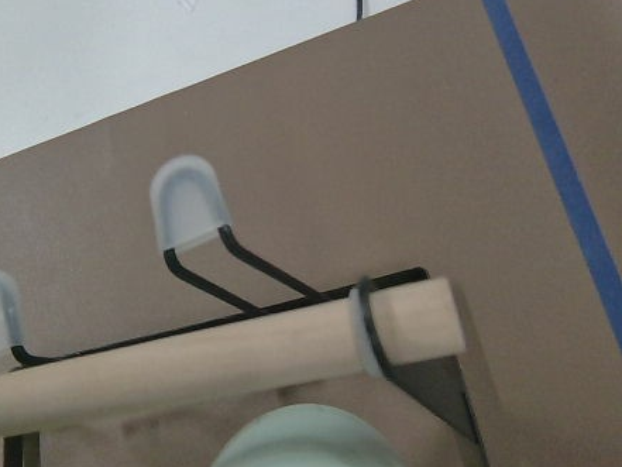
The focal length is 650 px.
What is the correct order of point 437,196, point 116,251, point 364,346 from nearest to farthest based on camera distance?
1. point 364,346
2. point 437,196
3. point 116,251

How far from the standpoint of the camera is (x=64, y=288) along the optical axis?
36.6cm

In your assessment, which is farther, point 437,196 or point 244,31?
point 244,31

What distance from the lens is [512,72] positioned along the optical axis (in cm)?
32.6

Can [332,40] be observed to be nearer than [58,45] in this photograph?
Yes

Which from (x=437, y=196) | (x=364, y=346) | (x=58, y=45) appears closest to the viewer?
(x=364, y=346)

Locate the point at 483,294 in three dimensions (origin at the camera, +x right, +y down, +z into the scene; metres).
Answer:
(0.075, 0.027, 0.295)

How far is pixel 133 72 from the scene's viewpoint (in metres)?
0.55

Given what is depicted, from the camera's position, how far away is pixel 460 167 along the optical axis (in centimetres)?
31.8

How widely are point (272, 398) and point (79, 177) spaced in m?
0.19

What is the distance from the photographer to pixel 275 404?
0.996 ft

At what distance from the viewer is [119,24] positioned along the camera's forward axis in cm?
57.4

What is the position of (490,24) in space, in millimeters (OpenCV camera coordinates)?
(91, -106, 339)

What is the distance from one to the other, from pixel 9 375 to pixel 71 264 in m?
0.23

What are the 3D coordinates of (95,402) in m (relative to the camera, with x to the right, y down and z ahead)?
(-0.046, 0.036, 0.137)

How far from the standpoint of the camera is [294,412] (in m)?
0.19

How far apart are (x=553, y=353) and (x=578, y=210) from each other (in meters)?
0.06

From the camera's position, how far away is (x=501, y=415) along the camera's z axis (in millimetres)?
276

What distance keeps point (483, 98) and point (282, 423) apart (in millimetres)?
210

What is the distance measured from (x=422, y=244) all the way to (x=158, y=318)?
0.463ft

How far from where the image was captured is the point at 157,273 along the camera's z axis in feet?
1.15

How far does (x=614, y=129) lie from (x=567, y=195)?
0.04 meters

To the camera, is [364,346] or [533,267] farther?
[533,267]
